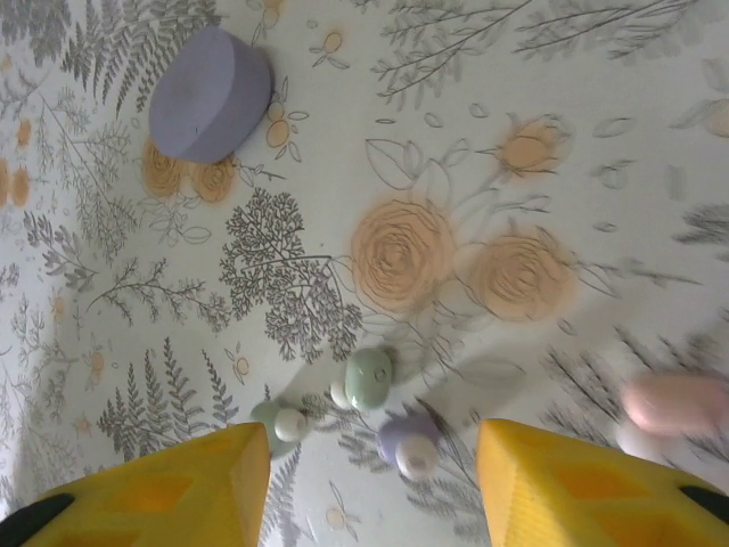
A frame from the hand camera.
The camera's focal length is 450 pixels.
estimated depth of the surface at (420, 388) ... 0.152 metres
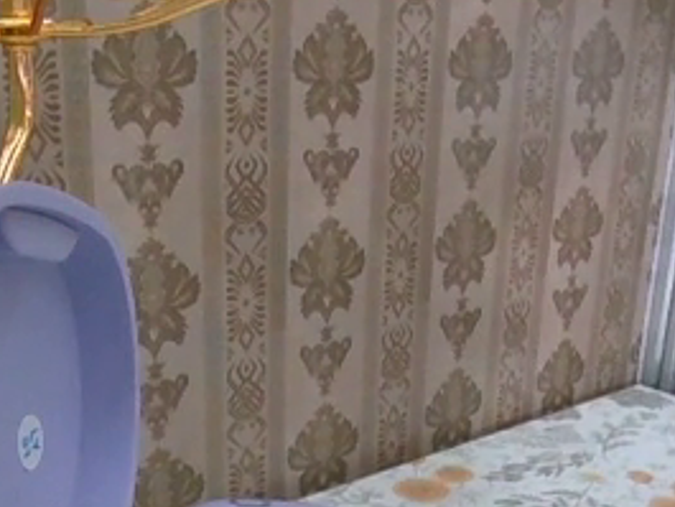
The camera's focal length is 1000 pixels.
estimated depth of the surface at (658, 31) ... 0.901 metres
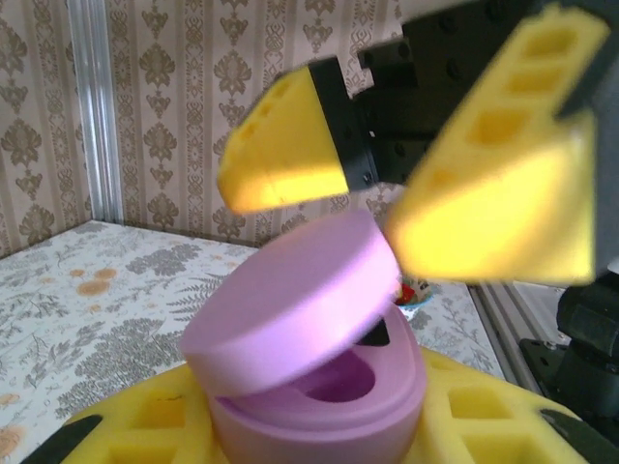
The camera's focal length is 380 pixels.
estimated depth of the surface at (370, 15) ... 0.581 metres
